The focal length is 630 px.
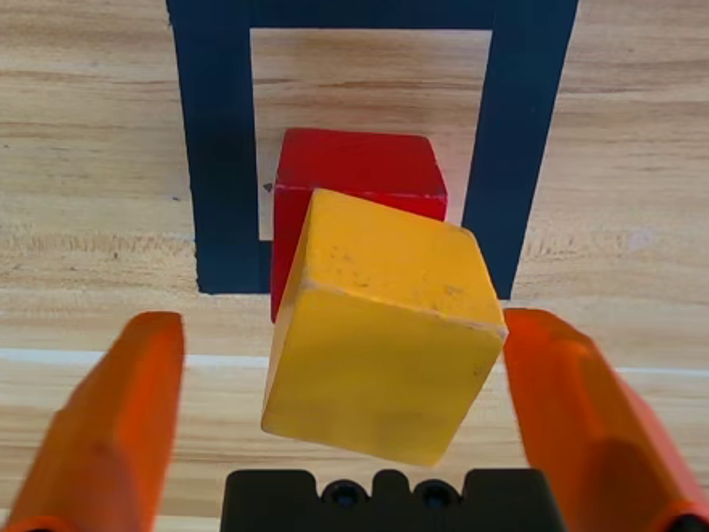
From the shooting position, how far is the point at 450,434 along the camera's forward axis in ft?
0.421

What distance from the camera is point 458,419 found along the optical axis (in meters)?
0.126

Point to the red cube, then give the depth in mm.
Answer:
[360,176], 151 mm

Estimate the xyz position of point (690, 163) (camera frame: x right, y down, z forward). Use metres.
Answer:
(0.095, -0.029, 0.186)

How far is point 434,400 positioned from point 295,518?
5.4cm

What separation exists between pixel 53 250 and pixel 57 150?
0.113 ft

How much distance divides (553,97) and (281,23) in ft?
0.247

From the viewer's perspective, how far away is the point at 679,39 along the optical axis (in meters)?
0.168

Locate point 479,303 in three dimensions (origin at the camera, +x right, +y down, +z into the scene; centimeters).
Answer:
(2.3, 0.7, 12.1)

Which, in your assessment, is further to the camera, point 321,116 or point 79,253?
point 79,253

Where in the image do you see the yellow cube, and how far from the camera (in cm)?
[382, 326], 11.5 cm

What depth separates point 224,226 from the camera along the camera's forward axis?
0.194m

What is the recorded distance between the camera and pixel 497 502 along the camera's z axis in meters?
0.078

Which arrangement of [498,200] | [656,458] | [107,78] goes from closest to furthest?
1. [656,458]
2. [107,78]
3. [498,200]

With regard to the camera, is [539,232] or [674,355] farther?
[674,355]

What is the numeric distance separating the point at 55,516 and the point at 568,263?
0.164m

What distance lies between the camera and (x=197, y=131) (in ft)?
0.583

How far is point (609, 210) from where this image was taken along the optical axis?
19.3 cm

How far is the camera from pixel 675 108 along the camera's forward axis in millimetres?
177
